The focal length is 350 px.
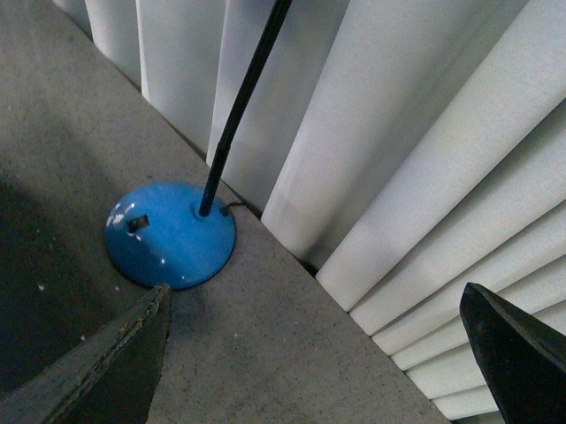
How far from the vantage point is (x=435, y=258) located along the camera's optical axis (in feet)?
0.895

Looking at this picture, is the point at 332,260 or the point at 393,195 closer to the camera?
the point at 393,195

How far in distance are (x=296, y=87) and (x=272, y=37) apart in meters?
0.110

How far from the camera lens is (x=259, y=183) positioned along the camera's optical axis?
446mm

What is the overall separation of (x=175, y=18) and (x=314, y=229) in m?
0.300

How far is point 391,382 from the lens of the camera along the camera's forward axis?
0.369 metres

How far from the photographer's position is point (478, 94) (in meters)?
0.204

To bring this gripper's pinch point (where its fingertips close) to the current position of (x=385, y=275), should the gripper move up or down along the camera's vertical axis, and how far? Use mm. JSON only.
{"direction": "down", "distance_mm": 33}

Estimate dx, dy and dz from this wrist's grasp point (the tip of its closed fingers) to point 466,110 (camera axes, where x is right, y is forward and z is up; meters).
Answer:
(0.104, 0.112, 0.087)

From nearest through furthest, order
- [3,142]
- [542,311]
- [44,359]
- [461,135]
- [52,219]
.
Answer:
[461,135], [542,311], [44,359], [52,219], [3,142]

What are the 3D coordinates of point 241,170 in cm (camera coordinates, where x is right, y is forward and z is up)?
(-5.4, 45.5, 5.9)

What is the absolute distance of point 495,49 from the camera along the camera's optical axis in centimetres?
19.6

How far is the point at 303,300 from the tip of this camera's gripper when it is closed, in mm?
306

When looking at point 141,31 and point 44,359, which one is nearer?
point 44,359

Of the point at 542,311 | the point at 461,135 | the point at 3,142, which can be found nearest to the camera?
the point at 461,135

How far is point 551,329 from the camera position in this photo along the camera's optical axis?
7.8 centimetres

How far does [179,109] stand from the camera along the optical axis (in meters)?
0.519

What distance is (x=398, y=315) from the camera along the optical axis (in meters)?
0.343

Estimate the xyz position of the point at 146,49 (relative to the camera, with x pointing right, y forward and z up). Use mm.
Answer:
(-176, 448, 215)

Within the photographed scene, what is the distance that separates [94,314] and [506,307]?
341 mm

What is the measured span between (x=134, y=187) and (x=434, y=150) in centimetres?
33.8

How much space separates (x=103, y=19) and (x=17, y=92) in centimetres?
16.5

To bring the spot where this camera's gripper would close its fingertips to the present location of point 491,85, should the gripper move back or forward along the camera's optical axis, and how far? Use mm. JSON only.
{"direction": "forward", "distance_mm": 96}

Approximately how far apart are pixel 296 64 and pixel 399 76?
0.116 metres

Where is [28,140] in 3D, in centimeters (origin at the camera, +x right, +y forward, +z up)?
(-30.8, 42.2, 9.2)

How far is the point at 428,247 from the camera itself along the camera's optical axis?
0.277 meters

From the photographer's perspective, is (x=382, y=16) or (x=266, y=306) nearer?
(x=382, y=16)
